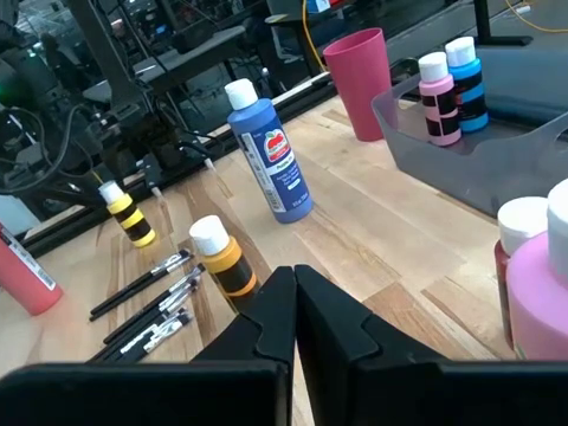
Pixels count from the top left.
After mirroring the image horizontally, which of the two has the larger x coordinate, the red cup or the blue bottle at 252,118?
Answer: the blue bottle
In the camera image, which one lacks the other on its right side: the blue bottle at 252,118 or the red cup?
Answer: the red cup
